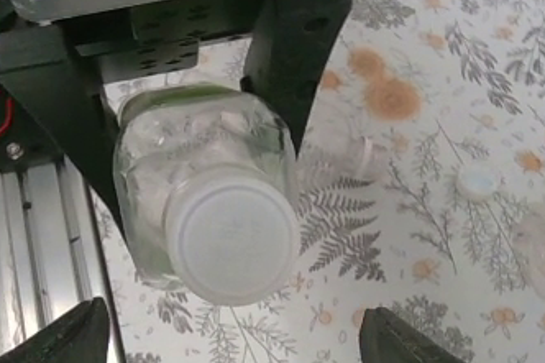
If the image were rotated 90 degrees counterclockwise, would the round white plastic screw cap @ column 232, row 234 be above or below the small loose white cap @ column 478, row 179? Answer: Below
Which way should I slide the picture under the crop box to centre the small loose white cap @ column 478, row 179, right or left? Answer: Left
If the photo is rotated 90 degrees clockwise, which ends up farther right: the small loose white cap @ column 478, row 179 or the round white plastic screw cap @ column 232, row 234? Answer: The small loose white cap
